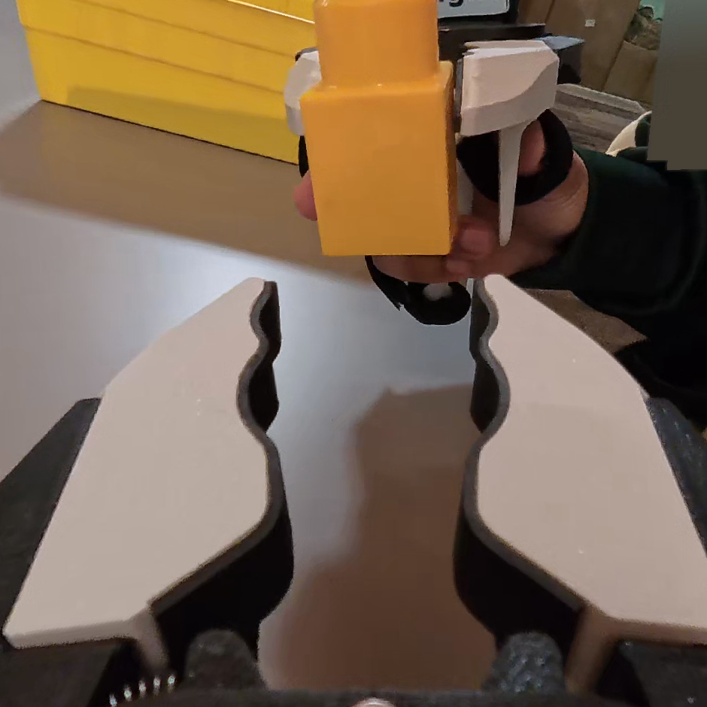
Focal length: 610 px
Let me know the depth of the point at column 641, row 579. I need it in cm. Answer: 6.6 centimeters
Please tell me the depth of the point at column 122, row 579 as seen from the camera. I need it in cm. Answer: 6.9 centimeters
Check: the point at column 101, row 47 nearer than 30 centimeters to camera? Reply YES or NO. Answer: NO
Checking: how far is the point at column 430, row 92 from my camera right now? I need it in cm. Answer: 12.2 centimeters
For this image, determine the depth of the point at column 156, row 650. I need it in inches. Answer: 2.6 inches
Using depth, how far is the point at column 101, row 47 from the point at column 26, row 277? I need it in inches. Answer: 8.1 inches
